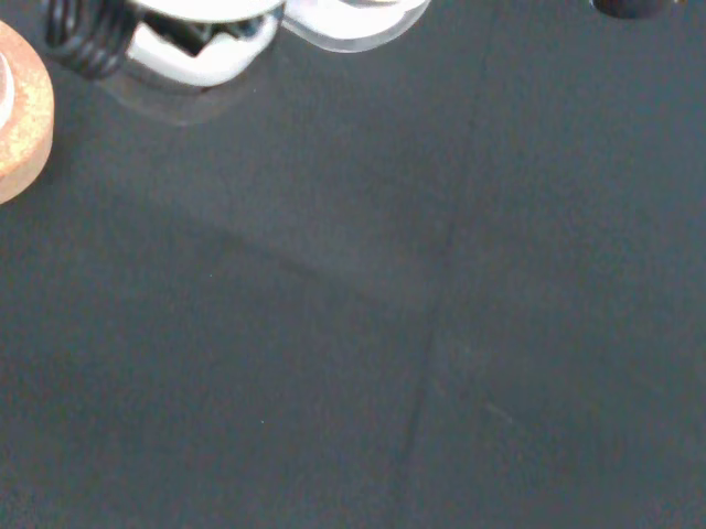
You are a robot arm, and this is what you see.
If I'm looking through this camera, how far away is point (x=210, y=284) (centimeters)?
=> around 31.1 centimeters
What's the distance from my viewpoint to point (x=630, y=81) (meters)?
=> around 0.485 meters
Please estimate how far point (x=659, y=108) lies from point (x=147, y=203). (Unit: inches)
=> around 14.6 inches
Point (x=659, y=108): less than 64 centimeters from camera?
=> yes
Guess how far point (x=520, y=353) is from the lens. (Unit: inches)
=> around 14.9 inches
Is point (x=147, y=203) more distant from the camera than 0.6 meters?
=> no
